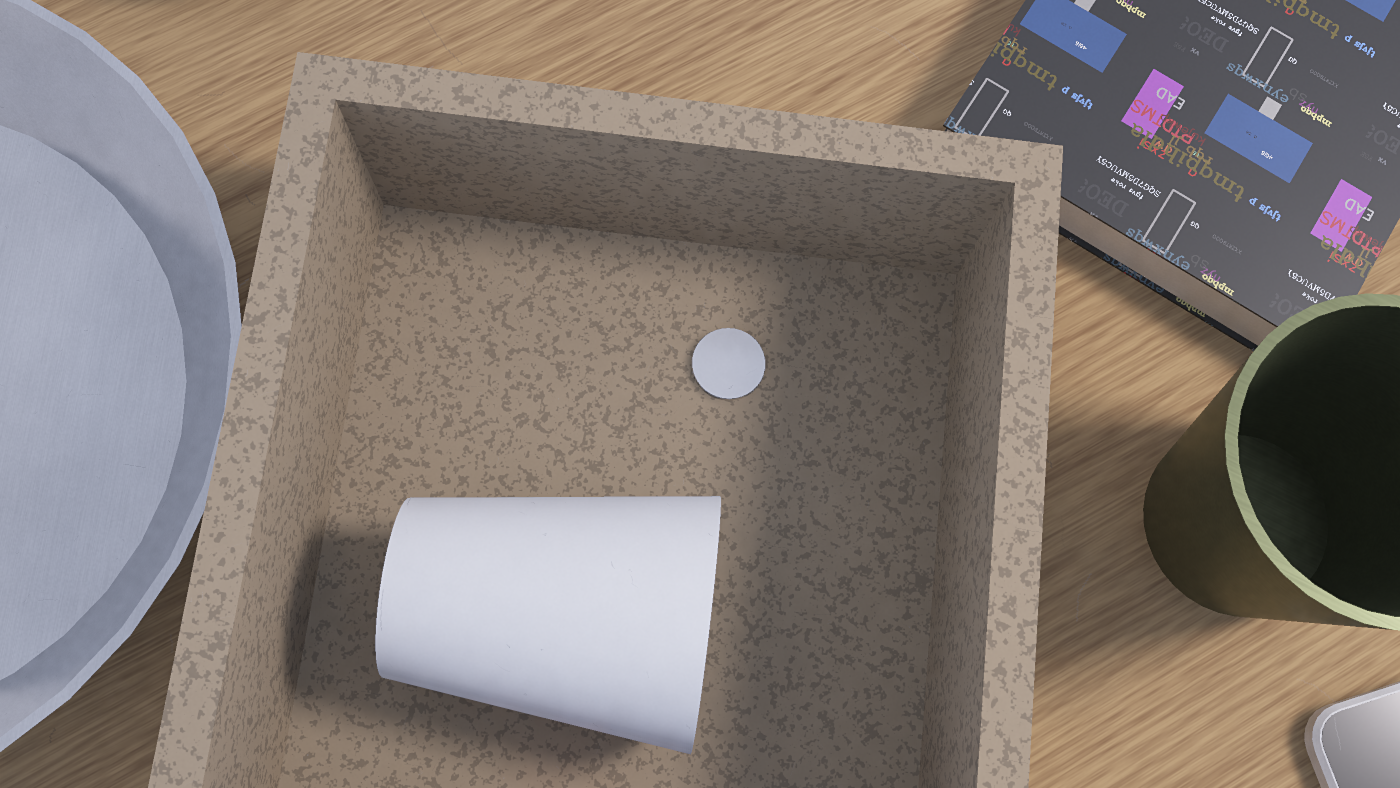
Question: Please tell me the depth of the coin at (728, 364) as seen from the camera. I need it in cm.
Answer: Around 42.8 cm

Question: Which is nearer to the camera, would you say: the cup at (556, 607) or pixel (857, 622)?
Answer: The cup at (556, 607)

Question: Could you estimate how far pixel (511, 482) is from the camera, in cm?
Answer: Around 41.9 cm

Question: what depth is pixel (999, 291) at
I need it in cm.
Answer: Around 37.3 cm

